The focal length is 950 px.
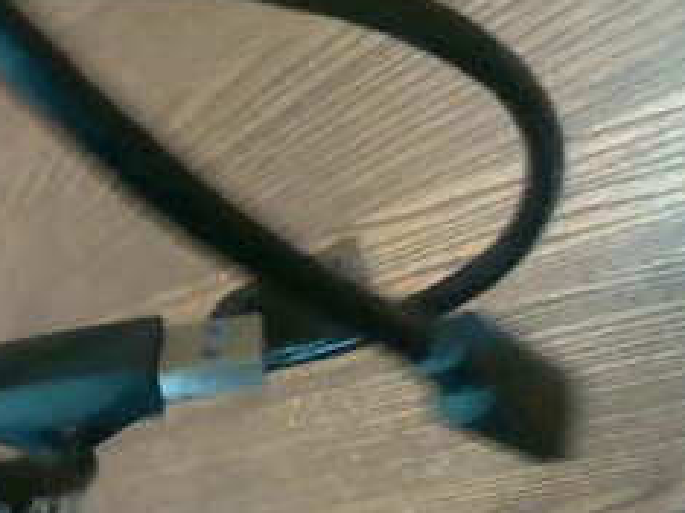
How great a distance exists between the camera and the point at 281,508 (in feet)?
1.745

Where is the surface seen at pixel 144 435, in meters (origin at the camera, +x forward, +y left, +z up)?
(0.601, 0.116, -0.107)

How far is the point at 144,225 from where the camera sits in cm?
61.9

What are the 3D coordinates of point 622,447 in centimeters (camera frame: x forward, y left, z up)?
(41.5, -12.6, -8.6)

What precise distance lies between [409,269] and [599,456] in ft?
0.448

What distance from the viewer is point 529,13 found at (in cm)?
46.1

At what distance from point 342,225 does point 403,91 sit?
0.080 m

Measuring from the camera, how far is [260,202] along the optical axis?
55.9 cm

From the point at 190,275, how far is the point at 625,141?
0.924 feet

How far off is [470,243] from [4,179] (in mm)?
390

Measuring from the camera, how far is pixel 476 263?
0.460m

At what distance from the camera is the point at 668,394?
0.404 m

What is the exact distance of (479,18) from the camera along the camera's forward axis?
1.566 feet

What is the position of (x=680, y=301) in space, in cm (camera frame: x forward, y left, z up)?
(40.3, -15.0, -2.0)

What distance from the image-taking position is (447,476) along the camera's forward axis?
469mm

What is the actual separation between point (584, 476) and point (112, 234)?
35.0 centimetres

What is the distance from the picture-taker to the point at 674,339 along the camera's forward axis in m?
0.403
